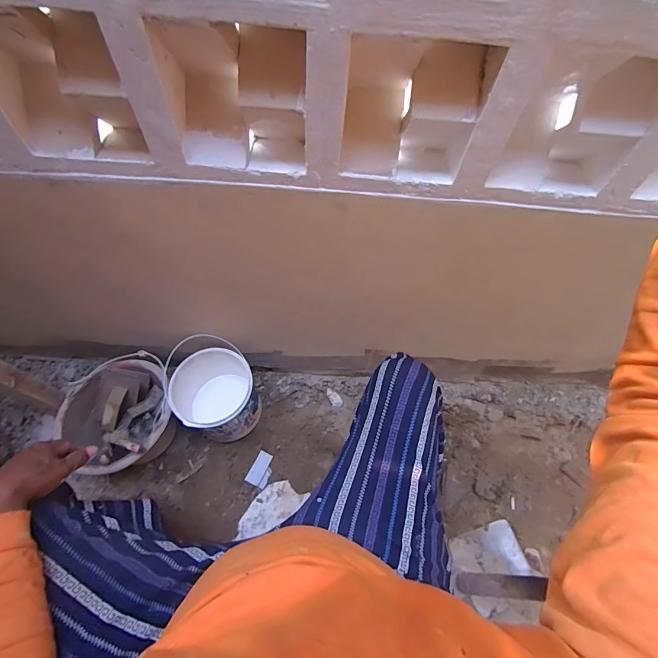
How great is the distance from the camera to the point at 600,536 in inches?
9.04

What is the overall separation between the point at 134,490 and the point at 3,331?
0.503 meters

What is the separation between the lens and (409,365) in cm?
61.8

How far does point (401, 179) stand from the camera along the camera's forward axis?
49.6cm

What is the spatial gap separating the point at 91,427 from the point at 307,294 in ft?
1.959

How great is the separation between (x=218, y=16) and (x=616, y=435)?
51.7 cm

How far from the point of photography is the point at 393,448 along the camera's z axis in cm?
55.3

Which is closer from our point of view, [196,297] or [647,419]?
[647,419]

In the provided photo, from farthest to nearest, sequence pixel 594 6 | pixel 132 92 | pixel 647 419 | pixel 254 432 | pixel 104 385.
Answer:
1. pixel 254 432
2. pixel 104 385
3. pixel 132 92
4. pixel 594 6
5. pixel 647 419

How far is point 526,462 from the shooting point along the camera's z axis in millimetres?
1030

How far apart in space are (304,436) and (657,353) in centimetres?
84.1

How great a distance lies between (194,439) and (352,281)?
22.88 inches

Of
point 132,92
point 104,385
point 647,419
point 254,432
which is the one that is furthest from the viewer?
point 254,432

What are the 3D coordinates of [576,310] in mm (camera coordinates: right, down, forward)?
(589, -44, 850)

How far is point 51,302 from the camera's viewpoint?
2.938ft

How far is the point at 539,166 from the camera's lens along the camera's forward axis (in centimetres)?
48.4

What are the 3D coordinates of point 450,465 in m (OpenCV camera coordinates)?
(0.357, 0.404, 1.052)

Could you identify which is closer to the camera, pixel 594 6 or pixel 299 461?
pixel 594 6

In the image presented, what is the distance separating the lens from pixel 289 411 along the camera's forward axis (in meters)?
1.004

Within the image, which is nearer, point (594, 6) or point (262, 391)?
point (594, 6)

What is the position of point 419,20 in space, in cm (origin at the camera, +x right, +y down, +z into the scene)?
(8.6, -29.4, 34.0)

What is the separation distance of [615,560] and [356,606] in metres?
0.197

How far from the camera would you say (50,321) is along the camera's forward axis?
91.6 centimetres
